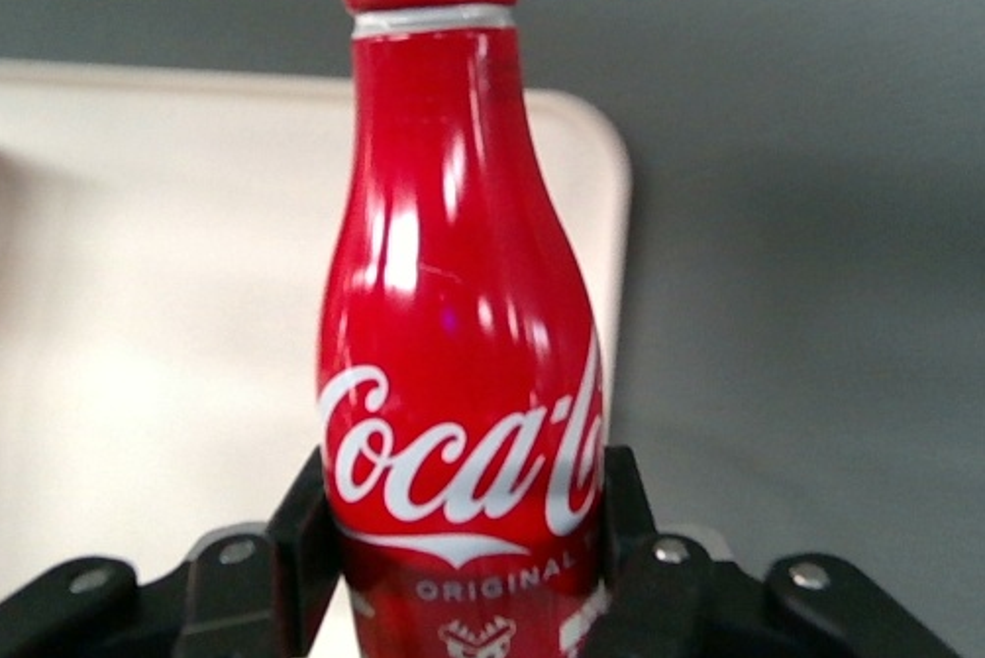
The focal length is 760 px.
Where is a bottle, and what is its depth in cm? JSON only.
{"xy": [460, 378], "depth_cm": 11.2}
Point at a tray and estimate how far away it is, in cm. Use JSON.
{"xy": [130, 409], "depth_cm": 31.5}
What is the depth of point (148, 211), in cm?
31.7
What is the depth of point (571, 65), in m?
0.290
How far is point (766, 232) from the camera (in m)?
0.278
